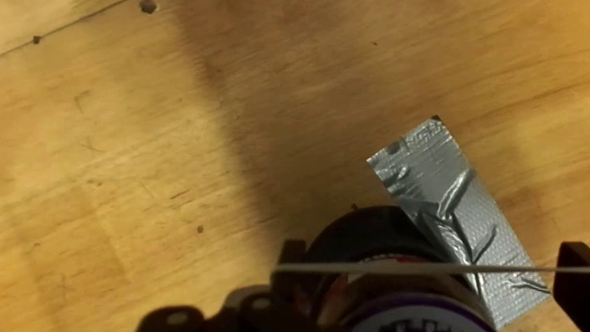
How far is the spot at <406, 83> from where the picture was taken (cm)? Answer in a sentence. The spot at <406, 83> appears at a camera distance of 26.3 cm.
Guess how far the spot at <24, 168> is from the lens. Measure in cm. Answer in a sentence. From where the picture was taken, the spot at <24, 168> is about 29.7 cm away.
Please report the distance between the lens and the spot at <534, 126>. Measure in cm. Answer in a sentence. The distance from the camera to the spot at <534, 126> is 25.5 cm.
